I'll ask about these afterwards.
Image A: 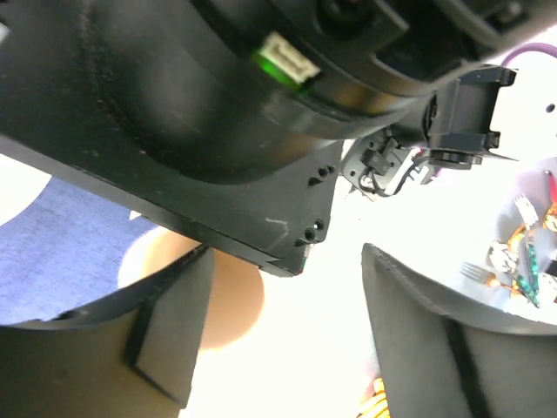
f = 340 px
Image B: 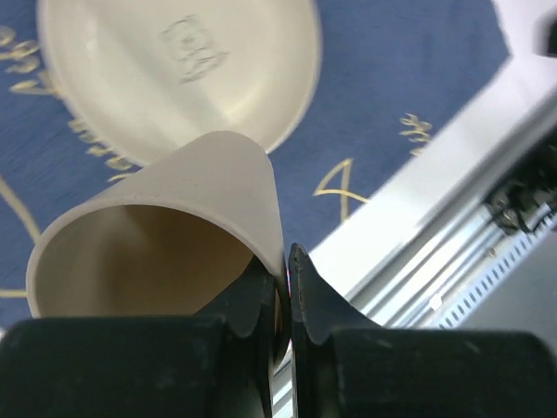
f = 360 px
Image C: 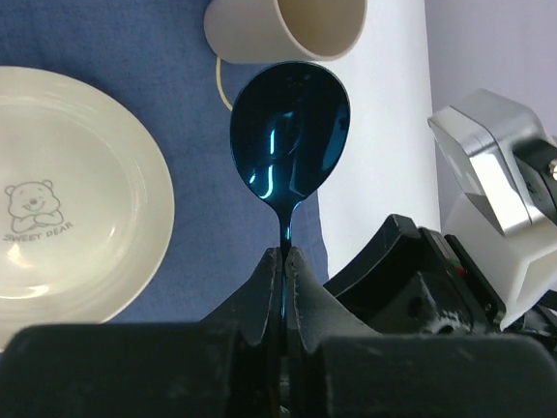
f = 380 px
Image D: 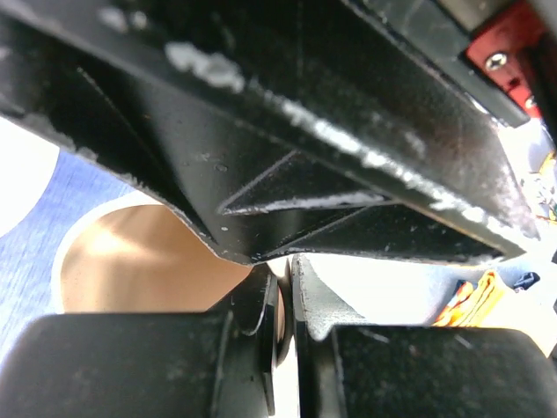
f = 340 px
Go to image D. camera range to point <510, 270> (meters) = 0.546
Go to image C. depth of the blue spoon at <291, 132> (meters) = 0.128
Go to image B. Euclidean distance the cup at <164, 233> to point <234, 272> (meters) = 0.039
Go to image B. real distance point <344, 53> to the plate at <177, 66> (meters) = 0.149
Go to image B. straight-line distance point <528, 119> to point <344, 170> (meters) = 0.249
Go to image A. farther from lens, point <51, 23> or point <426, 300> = point <426, 300>
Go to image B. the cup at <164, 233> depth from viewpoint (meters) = 0.176
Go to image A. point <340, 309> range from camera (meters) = 0.441
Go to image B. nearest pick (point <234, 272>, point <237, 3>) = point <234, 272>
